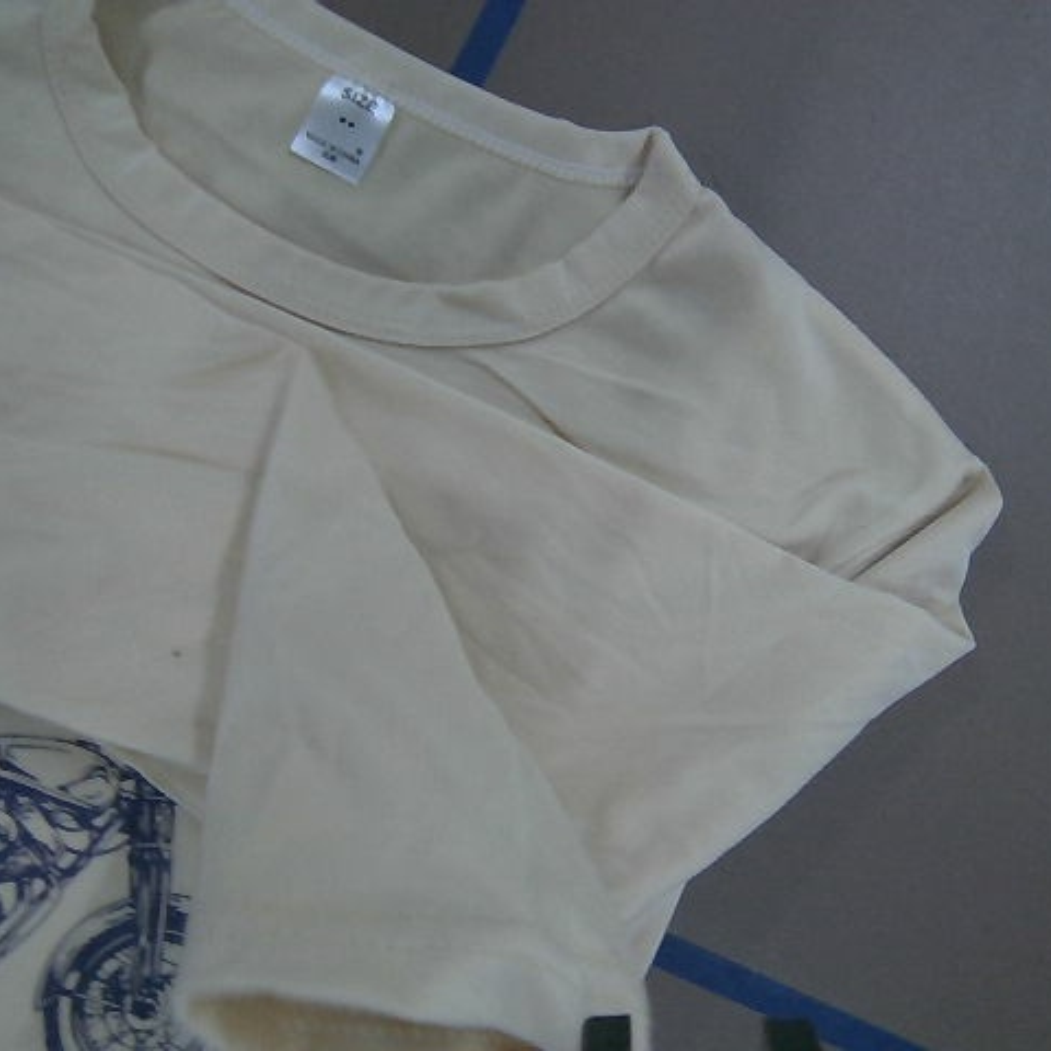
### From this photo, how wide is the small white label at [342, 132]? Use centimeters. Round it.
Close to 2 centimeters.

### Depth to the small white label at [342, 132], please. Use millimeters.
I'd say 288 millimeters.

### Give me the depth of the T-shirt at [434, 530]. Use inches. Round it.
Close to 11 inches.

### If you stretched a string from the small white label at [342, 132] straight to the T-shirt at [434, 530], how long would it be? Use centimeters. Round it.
Just about 12 centimeters.

